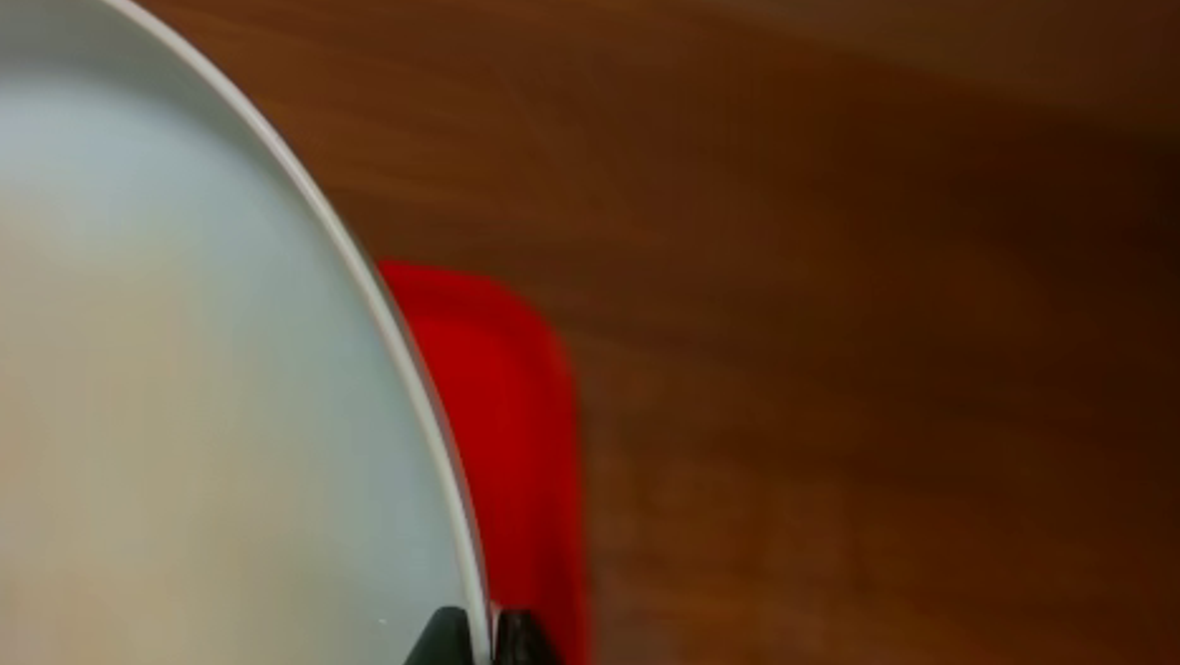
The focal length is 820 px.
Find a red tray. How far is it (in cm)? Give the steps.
Pixel: (486, 345)
Edges: (458, 274), (590, 662)
Size in the image = sqrt((590 - 458)^2 + (662 - 274)^2) = 410 px
Physical size ≈ 16.7 cm
Depth = focal length * physical size / size in the image = 820 * 16.7 / 410 = 33.4 cm
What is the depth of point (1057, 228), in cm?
53.9
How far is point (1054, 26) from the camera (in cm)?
52.6
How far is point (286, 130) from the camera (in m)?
0.371
